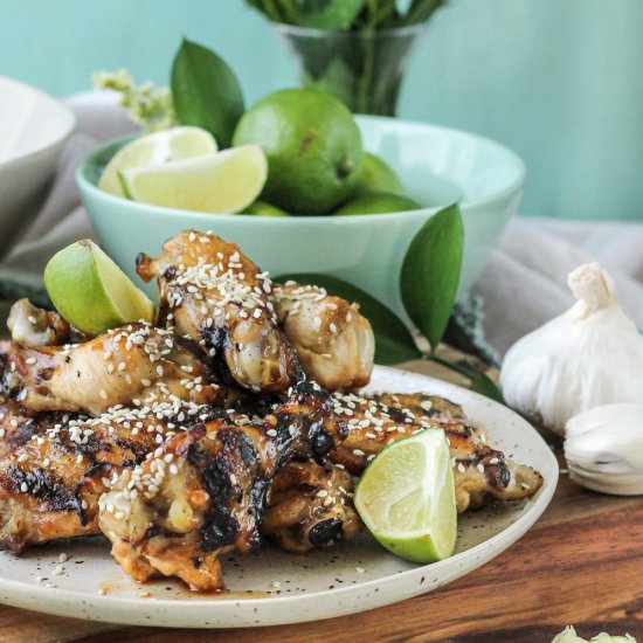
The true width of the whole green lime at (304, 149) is 5.4 cm.
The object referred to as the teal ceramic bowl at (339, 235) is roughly 17.3 cm long.
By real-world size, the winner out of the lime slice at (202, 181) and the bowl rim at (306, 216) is the bowl rim.
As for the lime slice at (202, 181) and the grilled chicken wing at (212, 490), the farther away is the lime slice.
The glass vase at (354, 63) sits 84.0 cm from the camera.
